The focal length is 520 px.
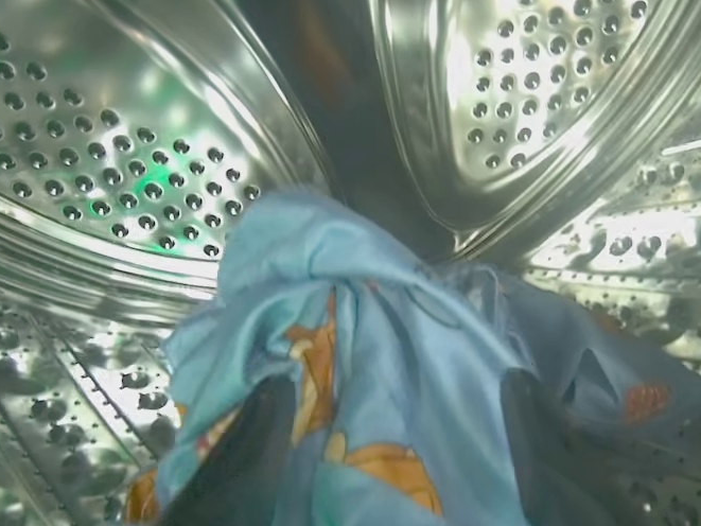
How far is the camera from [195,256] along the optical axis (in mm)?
279

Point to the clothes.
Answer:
(370, 347)

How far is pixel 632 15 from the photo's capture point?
223 mm

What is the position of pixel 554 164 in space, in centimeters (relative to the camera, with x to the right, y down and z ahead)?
(10.6, -5.1, 26.2)

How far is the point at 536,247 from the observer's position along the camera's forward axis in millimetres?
272

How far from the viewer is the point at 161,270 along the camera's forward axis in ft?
0.93

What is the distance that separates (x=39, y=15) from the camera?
23.2cm

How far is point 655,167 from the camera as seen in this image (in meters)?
0.23

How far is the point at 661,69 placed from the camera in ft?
0.74

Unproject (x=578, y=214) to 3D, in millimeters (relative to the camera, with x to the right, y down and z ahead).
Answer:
(118, -25, 259)

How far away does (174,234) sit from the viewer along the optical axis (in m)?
0.28
